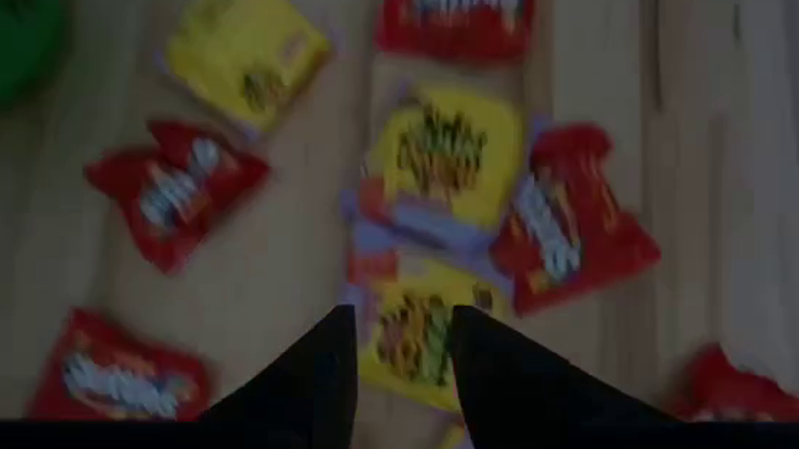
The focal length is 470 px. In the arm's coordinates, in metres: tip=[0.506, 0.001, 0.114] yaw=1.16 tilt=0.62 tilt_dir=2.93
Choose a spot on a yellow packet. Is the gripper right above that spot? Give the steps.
Yellow packet: pixel (403, 329)
Spot straight below the gripper: (421, 342)
Error right in the picture ≈ -0.008 m
Error up in the picture ≈ 0.005 m
Picture right, in the arm's axes = (cos(yaw), sin(yaw)) = (cos(1.16), sin(1.16)) = (0.399, 0.917)
Picture up, in the arm's axes = (-sin(yaw), cos(yaw)) = (-0.917, 0.399)
Move = error right * picture right + error up * picture up = -0.008 * (0.399, 0.917) + 0.005 * (-0.917, 0.399) = (-0.008, -0.005) m
Target = tip + move = (0.506, 0.001) + (-0.008, -0.005) = (0.498, -0.004) m
Length of the move = sqrt((-0.008)^2 + (-0.005)^2) = 0.009 m
Lined up (within 0.02 m)? 0.009 < 0.02, so yes
